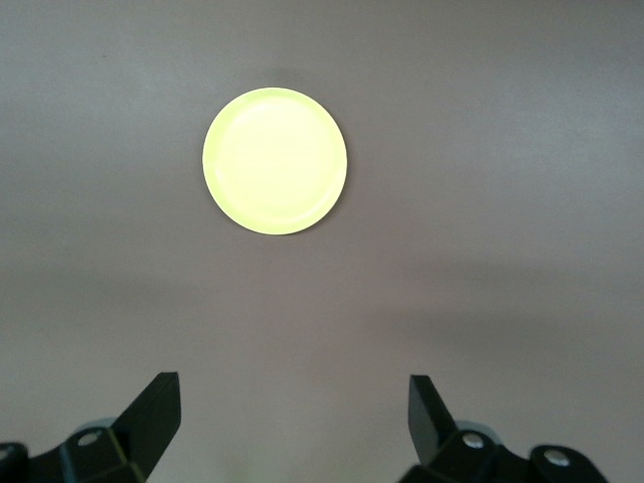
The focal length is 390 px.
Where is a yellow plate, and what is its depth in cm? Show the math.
Location: (274, 146)
Edge pixels: (275, 88), (275, 233)
Size in pixels = 233 - 88 = 145 px
Real size ≈ 18.5 cm
Depth = focal length × real size / size in pixels = 390 × 18.5 / 145 = 49.8 cm
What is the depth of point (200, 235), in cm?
53.7
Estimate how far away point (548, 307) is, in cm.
54.6
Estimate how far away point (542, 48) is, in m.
0.479
